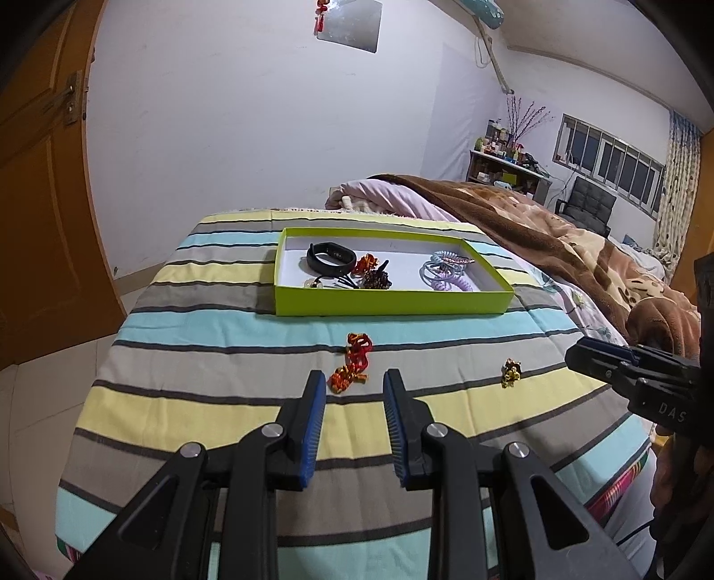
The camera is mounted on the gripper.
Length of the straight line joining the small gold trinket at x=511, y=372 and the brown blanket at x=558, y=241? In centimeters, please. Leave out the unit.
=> 73.5
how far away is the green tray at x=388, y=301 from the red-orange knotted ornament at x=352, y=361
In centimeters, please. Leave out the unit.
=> 7.5
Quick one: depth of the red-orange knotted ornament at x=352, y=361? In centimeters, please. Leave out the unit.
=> 22.8
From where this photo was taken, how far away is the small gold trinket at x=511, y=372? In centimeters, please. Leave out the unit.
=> 22.4
